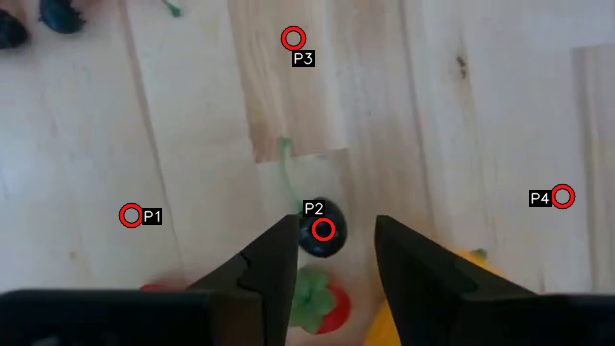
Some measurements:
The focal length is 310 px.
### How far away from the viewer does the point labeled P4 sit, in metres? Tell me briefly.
Close to 0.150 m.

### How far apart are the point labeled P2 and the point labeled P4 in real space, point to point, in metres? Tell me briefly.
Around 0.120 m.

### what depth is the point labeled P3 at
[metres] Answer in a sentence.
It's roughly 0.139 m from the lens.

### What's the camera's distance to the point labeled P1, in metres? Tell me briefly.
Approximately 0.144 m.

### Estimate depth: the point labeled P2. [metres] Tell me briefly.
Close to 0.130 m.

